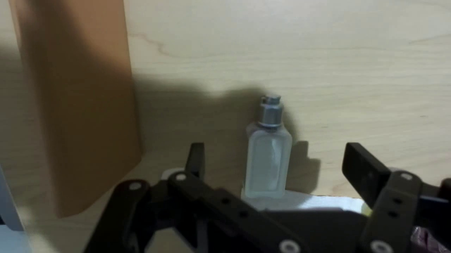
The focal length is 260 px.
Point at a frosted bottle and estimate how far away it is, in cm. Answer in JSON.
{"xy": [266, 164], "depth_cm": 18.5}
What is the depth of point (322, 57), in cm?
18.3
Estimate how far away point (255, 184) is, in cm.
19.2
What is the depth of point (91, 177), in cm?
15.1
